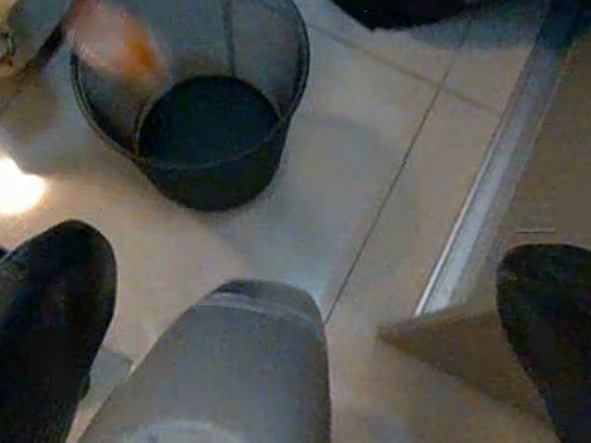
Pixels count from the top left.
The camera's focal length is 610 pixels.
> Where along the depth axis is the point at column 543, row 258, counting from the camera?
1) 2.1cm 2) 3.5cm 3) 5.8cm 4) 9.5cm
4) 9.5cm
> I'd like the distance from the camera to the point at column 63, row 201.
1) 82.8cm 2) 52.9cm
1) 82.8cm
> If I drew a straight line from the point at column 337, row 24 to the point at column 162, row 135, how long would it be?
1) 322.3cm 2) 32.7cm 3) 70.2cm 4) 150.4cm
2) 32.7cm
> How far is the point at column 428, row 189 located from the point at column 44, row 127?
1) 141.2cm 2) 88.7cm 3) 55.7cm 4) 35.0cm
3) 55.7cm
